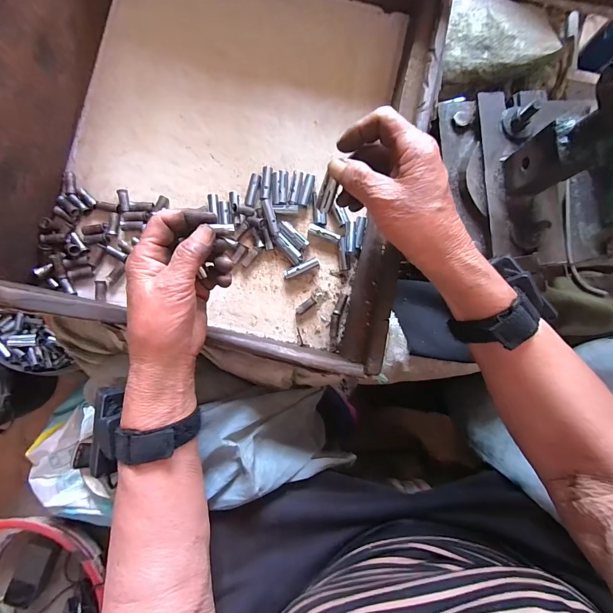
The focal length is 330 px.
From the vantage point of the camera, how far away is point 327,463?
37.8 centimetres

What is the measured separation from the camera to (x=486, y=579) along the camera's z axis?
27.1 cm

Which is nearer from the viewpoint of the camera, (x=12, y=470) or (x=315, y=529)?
(x=315, y=529)

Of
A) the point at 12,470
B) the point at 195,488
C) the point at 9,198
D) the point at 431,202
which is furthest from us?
the point at 12,470

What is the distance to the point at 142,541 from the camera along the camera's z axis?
0.246 metres

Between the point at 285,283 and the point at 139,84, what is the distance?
0.288 meters

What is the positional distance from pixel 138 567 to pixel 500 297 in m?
0.334

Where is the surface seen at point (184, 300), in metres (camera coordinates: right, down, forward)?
(-0.093, -0.004, 0.250)

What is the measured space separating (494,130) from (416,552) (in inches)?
18.11

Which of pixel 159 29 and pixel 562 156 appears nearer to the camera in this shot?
pixel 562 156

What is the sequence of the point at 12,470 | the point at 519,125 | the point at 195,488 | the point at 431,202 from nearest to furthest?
1. the point at 431,202
2. the point at 195,488
3. the point at 519,125
4. the point at 12,470

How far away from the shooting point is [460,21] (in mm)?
385

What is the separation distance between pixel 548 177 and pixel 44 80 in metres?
0.514

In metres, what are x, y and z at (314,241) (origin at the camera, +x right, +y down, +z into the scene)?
(0.009, -0.076, 0.379)

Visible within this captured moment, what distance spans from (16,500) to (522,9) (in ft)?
4.268

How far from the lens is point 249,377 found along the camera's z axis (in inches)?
15.37

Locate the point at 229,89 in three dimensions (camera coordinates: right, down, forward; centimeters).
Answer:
(-9.2, -25.8, 38.9)

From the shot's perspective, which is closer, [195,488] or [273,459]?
[195,488]

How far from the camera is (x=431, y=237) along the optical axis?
23.7 cm

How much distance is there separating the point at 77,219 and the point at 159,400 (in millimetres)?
248

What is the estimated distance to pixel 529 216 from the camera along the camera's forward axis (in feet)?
1.210

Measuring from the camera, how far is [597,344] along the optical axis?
0.379 meters

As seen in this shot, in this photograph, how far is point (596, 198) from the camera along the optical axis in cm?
38.3
